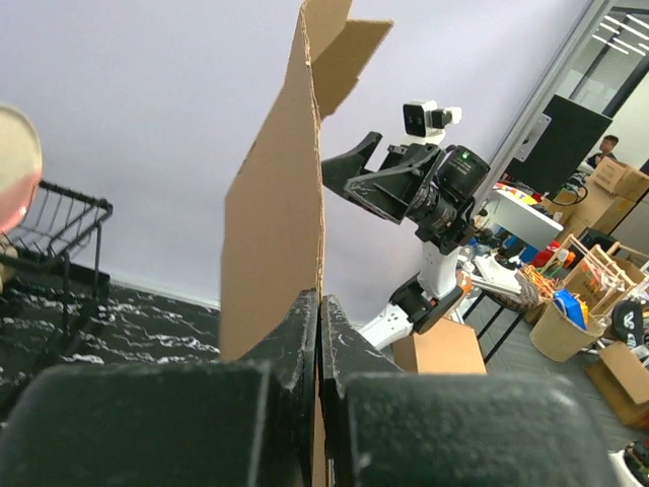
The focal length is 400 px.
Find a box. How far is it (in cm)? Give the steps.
Pixel: (619, 178)
Opposite edges: (614, 194), (626, 165)
Apparent span = sqrt((626 - 614)**2 + (194 - 165)**2) = 31 px
True span ~ 31.8 cm
Depth = focal length * true span / apparent span = 400 * 31.8 / 31 = 410.3 cm
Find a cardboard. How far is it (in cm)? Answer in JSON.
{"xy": [447, 349], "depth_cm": 91.4}
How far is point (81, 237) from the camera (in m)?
0.652
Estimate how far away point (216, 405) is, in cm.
3.2
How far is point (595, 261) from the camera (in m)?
3.585
